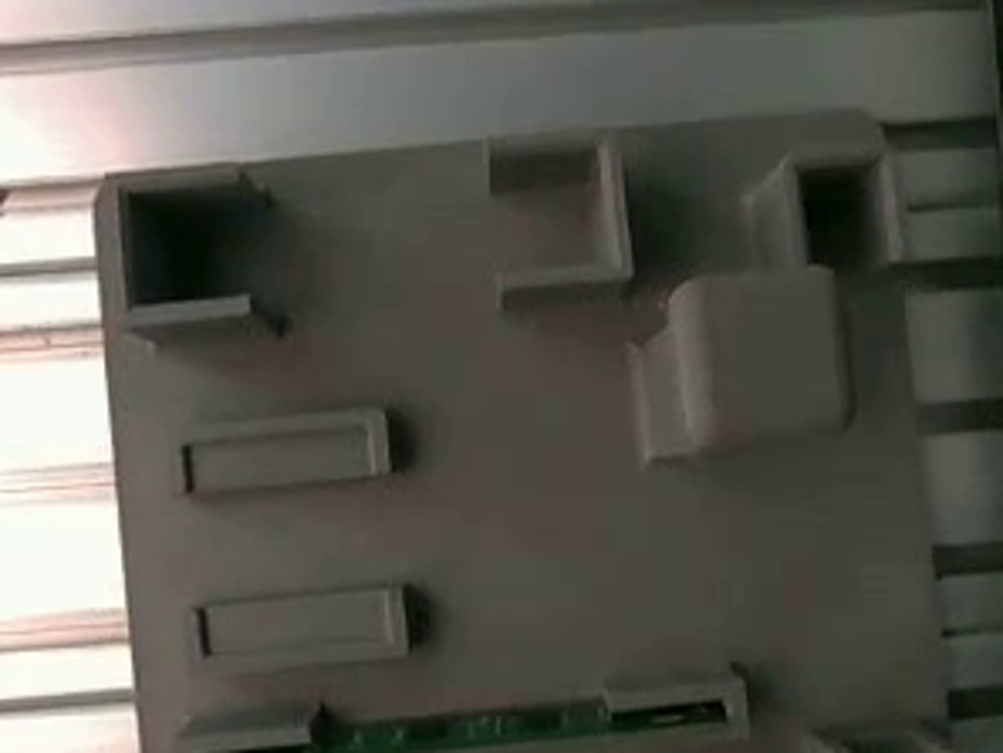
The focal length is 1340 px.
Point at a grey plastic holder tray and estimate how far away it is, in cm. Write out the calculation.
Location: (518, 440)
Opposite edges: (127, 563), (920, 484)
Span in pixels = √((920 - 127)² + (563 - 484)²) = 797 px
Actual span ≈ 21.5 cm
Distance = focal length · actual span / span in pixels = 1340 · 21.5 / 797 = 36.1 cm
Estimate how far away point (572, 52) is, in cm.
37.2
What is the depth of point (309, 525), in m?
0.36
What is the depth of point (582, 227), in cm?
36.1
